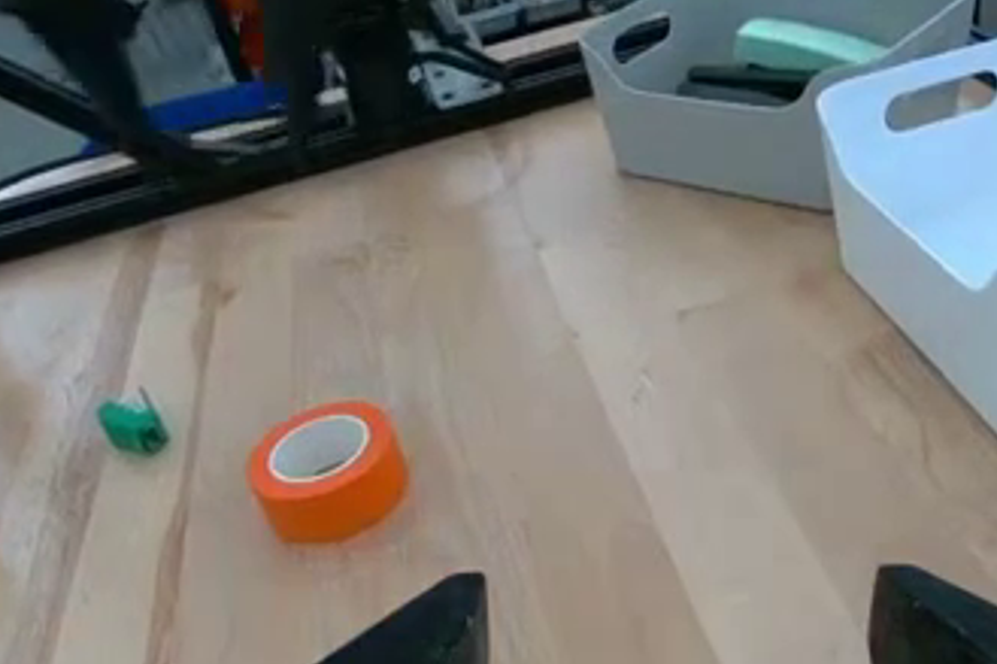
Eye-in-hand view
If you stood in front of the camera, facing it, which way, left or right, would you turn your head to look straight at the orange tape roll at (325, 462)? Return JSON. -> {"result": "right"}
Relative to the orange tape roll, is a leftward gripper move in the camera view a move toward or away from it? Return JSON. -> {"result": "toward"}
